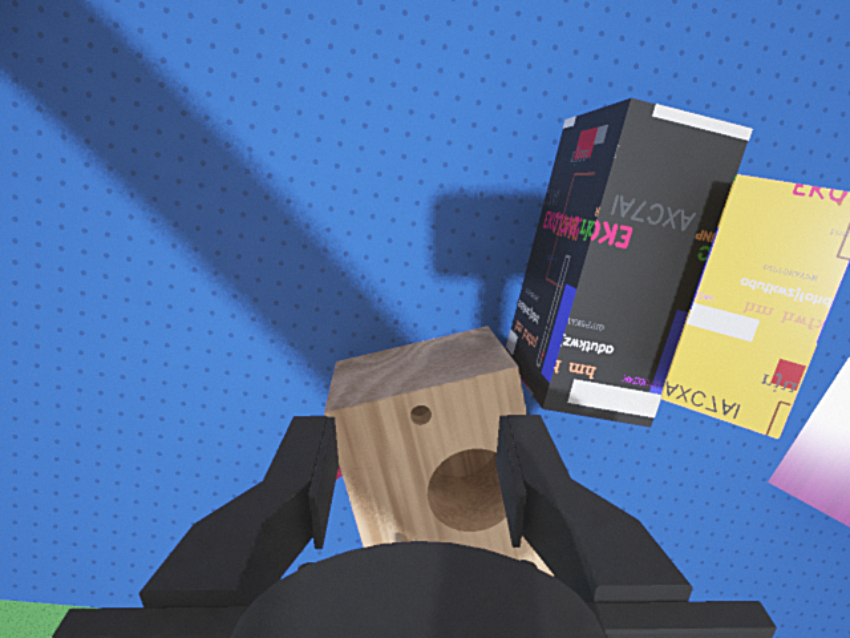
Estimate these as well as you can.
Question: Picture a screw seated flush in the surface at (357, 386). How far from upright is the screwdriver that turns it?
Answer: 90 degrees

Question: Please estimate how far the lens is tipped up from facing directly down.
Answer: 15 degrees

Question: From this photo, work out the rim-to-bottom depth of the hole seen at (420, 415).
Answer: 9 millimetres

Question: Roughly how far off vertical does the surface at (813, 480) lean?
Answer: 57 degrees

